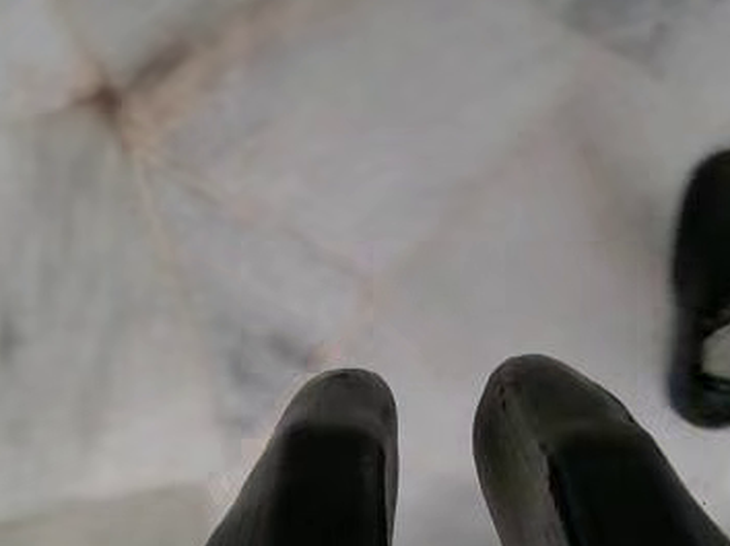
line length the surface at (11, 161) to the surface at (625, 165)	19.2 in
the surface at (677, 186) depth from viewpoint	24.0 in
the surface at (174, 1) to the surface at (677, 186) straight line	15.8 in
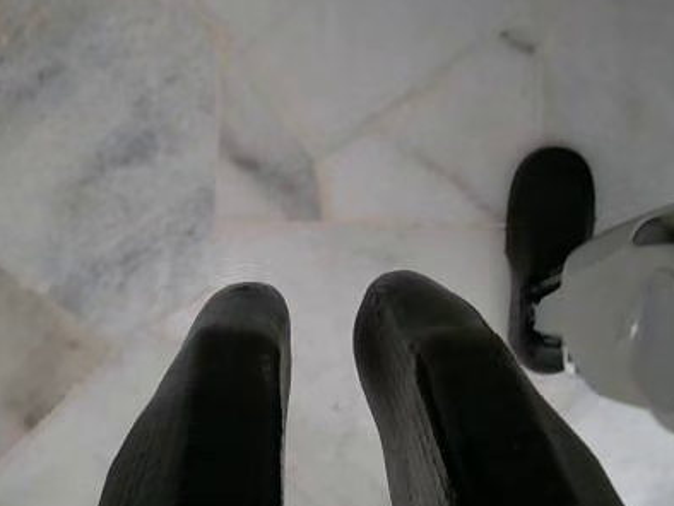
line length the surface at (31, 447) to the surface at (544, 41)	26.8 in
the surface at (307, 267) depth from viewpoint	26.6 in
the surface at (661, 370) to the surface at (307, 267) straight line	16.3 in
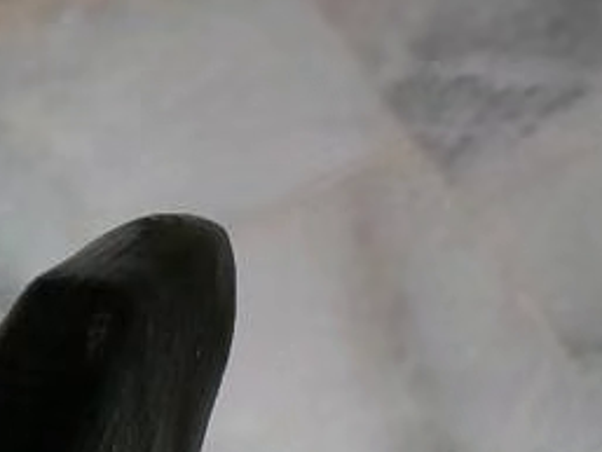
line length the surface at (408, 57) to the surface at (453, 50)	1.3 in
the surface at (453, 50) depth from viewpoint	25.9 in
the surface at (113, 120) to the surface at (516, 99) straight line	11.7 in
